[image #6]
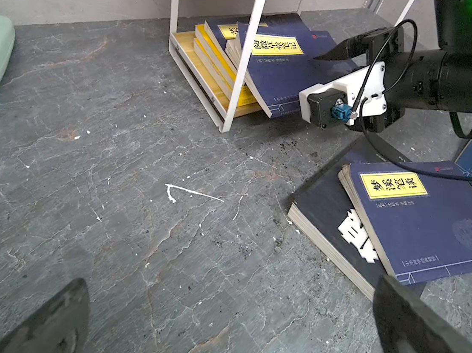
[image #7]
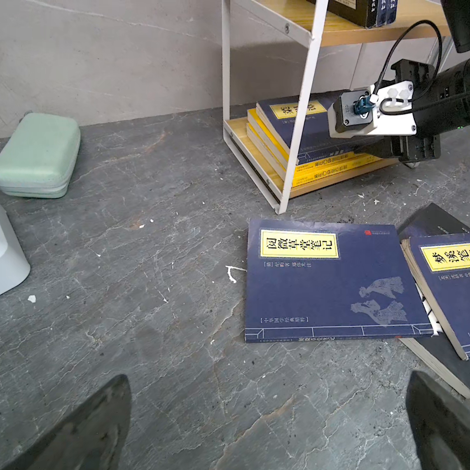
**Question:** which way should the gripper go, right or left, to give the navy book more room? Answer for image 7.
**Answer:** Left

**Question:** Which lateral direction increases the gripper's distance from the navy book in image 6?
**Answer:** Left

